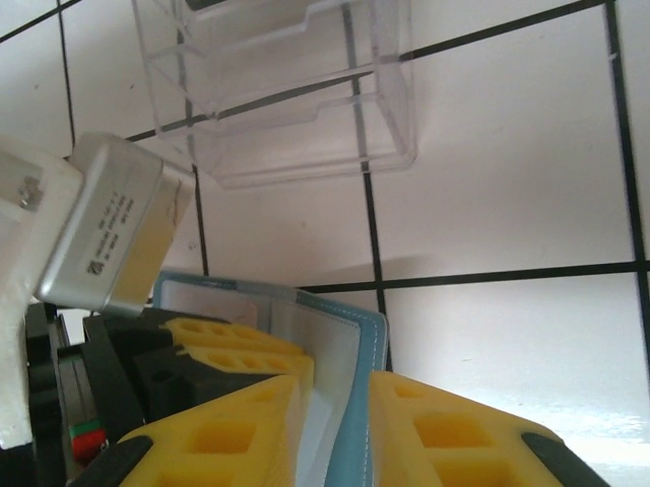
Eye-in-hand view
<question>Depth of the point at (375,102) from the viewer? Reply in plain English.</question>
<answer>Maybe 18.1 cm.</answer>
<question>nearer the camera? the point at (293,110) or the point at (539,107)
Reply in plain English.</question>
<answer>The point at (539,107) is closest.</answer>
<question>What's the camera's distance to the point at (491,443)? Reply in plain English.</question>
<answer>Close to 6.1 cm.</answer>
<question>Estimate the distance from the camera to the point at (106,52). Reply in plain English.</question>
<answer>The point at (106,52) sits about 25.2 cm away.</answer>
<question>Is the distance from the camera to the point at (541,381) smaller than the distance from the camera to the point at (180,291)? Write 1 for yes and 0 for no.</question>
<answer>1</answer>
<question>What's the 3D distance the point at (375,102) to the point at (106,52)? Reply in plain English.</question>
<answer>Straight line: 18.5 cm.</answer>
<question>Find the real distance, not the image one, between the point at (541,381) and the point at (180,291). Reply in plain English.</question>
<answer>approx 18.7 cm</answer>
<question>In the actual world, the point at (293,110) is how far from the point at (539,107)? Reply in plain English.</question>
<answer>Straight line: 11.0 cm.</answer>
